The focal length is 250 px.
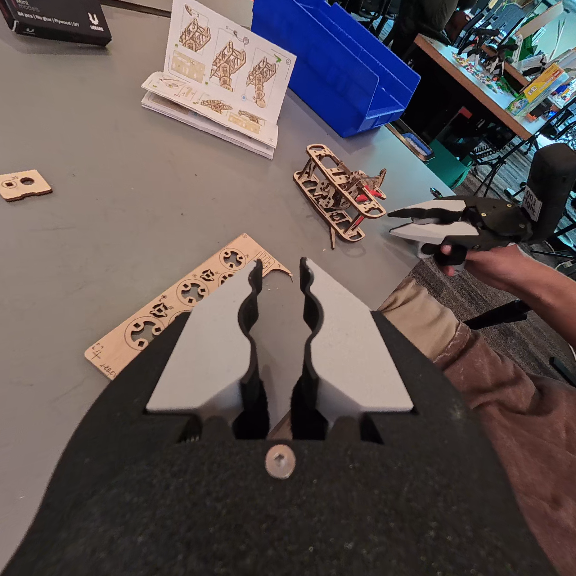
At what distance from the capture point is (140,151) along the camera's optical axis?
258mm

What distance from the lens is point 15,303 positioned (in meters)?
0.158

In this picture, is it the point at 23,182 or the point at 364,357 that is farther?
the point at 23,182

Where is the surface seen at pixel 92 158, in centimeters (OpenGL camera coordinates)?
(-18.3, 12.1, -23.1)

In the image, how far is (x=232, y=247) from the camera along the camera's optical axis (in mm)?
243

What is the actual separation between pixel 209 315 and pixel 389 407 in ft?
0.215

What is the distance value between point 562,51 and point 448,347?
221.16 inches

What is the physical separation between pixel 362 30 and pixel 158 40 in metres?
0.410

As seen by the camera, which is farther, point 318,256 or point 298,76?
point 298,76

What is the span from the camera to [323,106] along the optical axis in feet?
1.491

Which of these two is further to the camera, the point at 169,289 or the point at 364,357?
the point at 169,289

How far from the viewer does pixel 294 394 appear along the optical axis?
0.665 ft

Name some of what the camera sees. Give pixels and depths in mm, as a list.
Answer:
- open instruction booklet [225, 80]: 354 mm
- blue bin [334, 70]: 410 mm

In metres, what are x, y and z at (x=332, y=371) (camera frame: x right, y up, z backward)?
(0.013, -0.024, -0.073)

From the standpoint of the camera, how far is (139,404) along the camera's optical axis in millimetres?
63

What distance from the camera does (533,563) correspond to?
0.136ft

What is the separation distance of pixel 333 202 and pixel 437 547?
0.307 m

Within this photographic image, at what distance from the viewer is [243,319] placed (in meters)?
0.094
